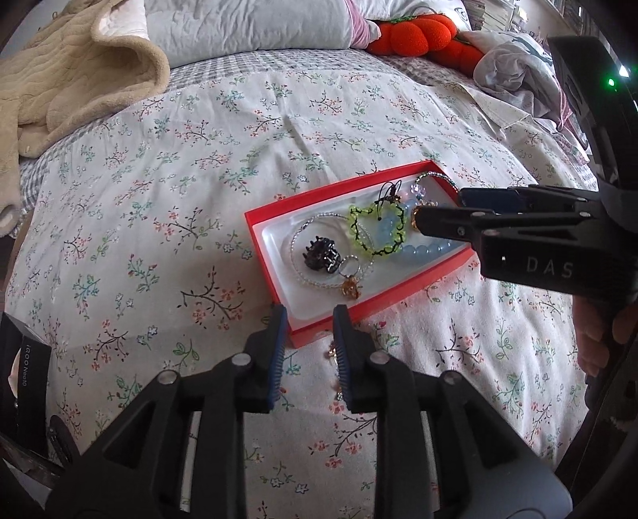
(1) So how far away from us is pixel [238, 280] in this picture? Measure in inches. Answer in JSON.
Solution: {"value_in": 7.9}
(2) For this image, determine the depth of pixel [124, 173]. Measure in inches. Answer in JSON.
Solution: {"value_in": 11.0}
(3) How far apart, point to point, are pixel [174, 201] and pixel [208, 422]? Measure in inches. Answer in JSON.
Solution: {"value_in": 9.7}
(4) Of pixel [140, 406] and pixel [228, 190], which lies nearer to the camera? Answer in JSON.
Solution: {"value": "pixel [140, 406]"}
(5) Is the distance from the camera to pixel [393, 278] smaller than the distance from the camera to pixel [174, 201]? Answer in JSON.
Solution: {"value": true}
